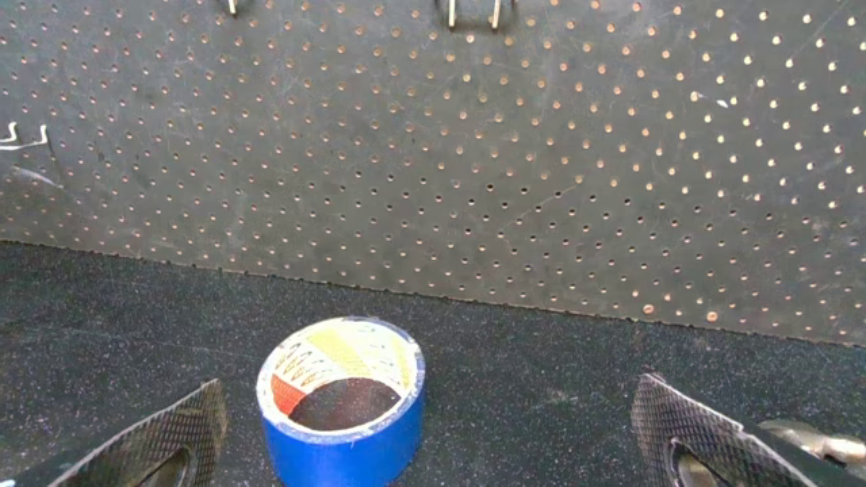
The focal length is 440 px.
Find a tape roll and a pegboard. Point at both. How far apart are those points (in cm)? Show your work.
Tape roll: pixel (341, 376), depth: about 30.0 cm
Pegboard: pixel (585, 160), depth: about 31.7 cm
Offset in the image plane: about 22.8 cm
Depth offset = 31.7 - 30.0 = 1.7 cm
Total distance = sqrt(offset in the image plane^2 + depth offset^2) = sqrt(22.8^2 + 1.7^2) = 22.9 cm
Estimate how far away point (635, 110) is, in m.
0.298
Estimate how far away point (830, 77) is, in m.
0.273
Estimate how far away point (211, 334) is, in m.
0.333
